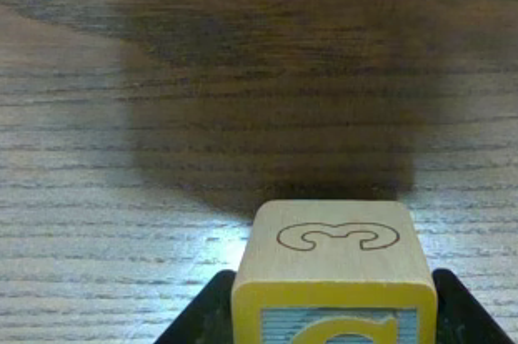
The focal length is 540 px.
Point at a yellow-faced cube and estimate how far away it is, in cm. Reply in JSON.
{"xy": [332, 294], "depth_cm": 7.6}
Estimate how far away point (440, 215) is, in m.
0.115
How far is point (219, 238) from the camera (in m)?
0.112
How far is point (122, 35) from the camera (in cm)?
10.0
